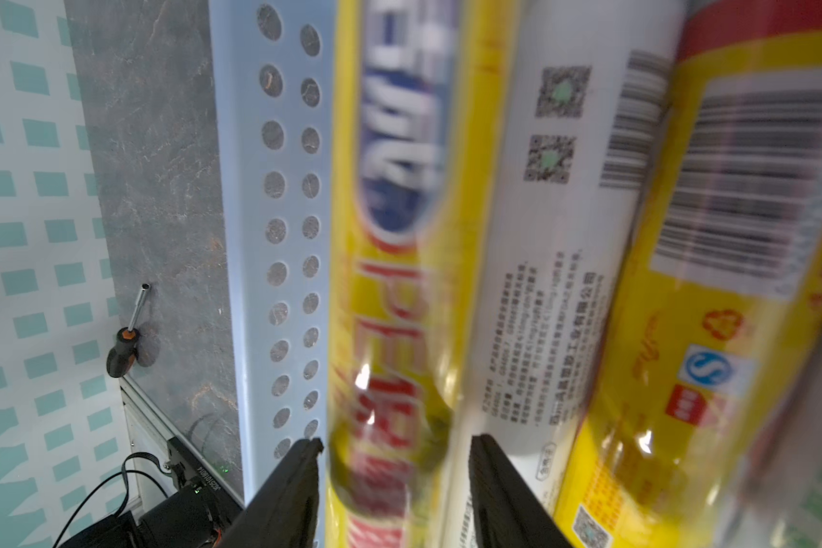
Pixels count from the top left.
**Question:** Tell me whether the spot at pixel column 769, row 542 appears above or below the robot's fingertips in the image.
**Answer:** below

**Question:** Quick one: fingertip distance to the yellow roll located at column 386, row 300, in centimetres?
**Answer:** 4.9 centimetres

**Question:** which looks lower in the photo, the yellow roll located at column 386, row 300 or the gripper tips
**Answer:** the gripper tips

